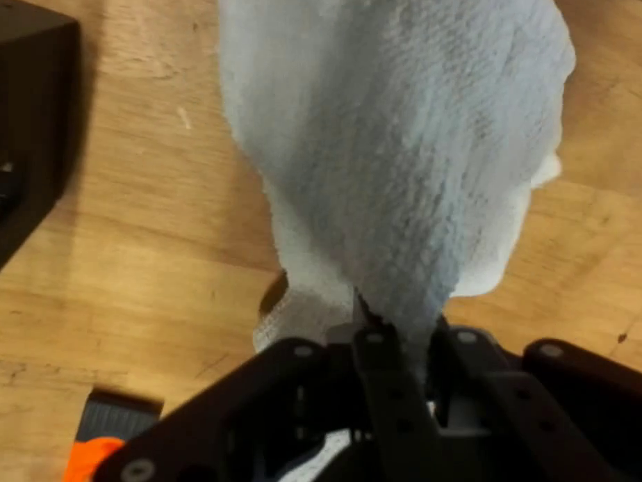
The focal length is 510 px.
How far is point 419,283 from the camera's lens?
13.8 centimetres

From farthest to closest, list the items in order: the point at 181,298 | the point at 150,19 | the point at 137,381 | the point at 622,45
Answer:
the point at 137,381
the point at 181,298
the point at 622,45
the point at 150,19

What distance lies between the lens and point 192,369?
10.69 inches

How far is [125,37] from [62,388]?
0.187m

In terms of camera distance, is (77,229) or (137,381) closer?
(77,229)

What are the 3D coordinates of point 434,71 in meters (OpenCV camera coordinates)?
(0.031, -0.046, 0.142)

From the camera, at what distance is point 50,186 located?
0.653 ft

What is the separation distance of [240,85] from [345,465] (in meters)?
0.121

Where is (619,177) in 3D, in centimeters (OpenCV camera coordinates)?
(13.8, -2.9, 24.3)

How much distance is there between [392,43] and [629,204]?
0.567 ft

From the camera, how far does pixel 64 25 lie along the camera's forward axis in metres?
0.172

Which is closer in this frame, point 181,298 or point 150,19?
point 150,19

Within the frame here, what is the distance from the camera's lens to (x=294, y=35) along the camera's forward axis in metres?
0.153

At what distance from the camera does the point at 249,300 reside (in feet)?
0.832

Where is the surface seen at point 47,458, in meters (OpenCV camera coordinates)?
(-0.162, 0.129, 0.295)

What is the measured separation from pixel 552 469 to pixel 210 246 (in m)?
0.184

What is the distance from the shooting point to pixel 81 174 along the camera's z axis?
0.214 m

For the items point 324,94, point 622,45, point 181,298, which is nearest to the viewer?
point 324,94

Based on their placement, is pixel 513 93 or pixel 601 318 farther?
pixel 601 318

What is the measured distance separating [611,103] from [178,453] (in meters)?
0.224

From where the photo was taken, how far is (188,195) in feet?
0.734

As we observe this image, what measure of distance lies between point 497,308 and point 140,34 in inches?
8.43

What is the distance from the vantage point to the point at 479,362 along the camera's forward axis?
0.117 meters
